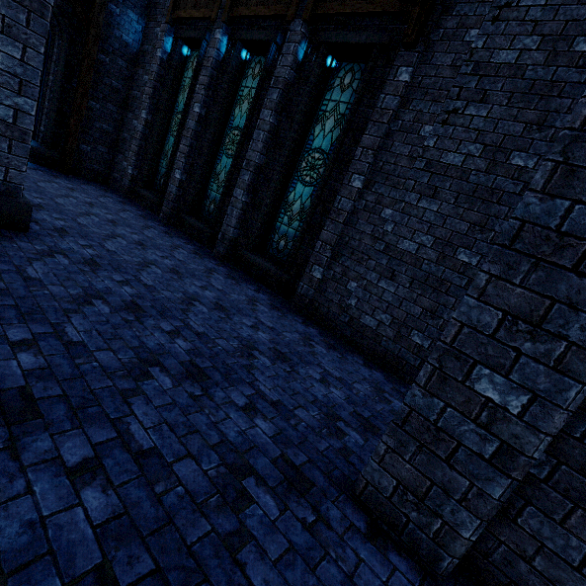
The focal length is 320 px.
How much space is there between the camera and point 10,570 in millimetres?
1414

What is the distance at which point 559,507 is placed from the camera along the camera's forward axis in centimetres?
208

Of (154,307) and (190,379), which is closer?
(190,379)

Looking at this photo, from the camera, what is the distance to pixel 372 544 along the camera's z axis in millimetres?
2286

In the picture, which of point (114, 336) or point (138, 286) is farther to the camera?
point (138, 286)

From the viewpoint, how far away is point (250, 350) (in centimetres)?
440

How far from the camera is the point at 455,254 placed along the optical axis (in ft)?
17.2

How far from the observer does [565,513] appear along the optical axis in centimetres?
206

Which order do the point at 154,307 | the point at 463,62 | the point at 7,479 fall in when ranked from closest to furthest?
1. the point at 7,479
2. the point at 154,307
3. the point at 463,62

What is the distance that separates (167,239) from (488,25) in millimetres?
7711

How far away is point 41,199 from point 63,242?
296 centimetres

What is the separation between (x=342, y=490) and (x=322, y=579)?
0.78m

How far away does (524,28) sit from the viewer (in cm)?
484

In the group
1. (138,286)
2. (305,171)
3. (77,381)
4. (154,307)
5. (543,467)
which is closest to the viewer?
(543,467)

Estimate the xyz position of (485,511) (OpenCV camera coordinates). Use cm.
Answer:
(129, 146, 208)

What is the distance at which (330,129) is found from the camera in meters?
7.25

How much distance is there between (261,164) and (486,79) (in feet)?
15.9

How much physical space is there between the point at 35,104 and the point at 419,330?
6.88m

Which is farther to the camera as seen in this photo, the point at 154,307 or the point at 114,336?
the point at 154,307

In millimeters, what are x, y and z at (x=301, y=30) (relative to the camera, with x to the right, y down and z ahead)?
(192, -5841, 7206)

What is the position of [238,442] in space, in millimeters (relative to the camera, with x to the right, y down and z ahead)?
(-474, 1299, 2709)

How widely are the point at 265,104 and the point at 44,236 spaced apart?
5591mm

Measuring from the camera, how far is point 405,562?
2.26m
